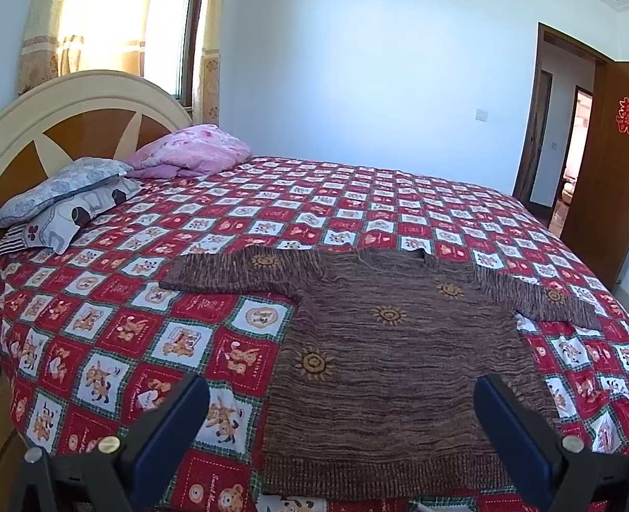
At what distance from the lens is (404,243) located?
0.743 metres

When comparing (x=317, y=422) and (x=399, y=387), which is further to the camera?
(x=399, y=387)

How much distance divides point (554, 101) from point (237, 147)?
13.700ft

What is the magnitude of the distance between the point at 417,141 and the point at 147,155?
192.2cm

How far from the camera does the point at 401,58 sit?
6.686 ft

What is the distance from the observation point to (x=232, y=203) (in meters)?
0.957

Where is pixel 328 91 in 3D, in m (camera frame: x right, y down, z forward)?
(0.089, -1.289, 2.237)

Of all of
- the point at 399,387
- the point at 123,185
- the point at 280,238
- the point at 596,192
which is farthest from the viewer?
the point at 596,192

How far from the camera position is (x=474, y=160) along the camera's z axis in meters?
2.265

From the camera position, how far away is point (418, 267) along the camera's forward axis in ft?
2.044

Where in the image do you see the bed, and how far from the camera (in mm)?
(116, 347), 375 mm

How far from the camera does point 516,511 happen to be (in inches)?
8.39

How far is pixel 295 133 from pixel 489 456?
2.489m

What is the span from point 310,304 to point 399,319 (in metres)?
0.142

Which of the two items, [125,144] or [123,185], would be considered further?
[125,144]

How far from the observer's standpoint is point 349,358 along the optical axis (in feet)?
1.316

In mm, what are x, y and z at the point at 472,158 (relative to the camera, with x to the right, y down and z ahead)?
(1261, -821, 2264)

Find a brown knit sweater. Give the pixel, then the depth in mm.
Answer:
(401, 373), 381 mm

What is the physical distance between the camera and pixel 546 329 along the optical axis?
46.0 cm
